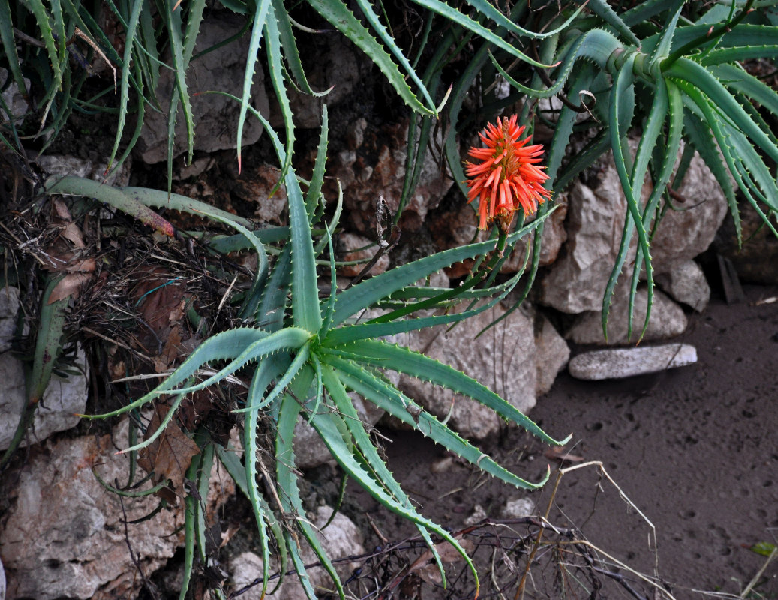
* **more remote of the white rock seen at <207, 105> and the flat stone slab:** flat stone slab
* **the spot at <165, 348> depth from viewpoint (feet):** 2.9
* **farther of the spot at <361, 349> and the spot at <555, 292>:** spot at <555, 292>
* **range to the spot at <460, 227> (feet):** 4.5
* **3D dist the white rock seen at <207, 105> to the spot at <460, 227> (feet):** 1.4
